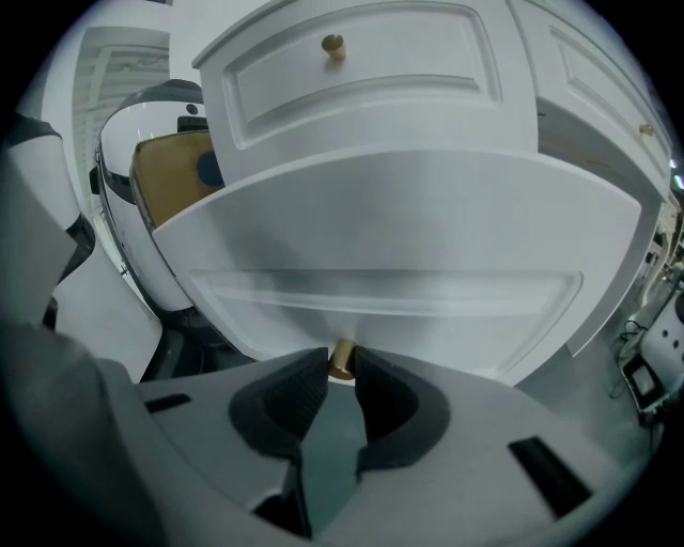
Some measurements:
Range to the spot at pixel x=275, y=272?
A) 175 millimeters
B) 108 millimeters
B)
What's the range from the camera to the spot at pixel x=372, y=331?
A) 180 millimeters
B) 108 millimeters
B)
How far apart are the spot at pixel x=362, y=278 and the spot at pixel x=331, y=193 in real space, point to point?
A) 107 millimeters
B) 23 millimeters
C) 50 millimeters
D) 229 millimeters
C)
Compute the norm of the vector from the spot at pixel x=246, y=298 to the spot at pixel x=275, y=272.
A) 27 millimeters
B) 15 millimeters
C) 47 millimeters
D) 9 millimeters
C)
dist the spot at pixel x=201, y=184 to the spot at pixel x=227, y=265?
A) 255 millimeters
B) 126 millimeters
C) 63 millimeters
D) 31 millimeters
A)
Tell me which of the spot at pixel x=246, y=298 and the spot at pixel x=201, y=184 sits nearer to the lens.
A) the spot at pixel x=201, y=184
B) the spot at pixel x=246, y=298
B)
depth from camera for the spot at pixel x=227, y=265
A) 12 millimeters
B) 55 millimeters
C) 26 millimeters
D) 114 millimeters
D)
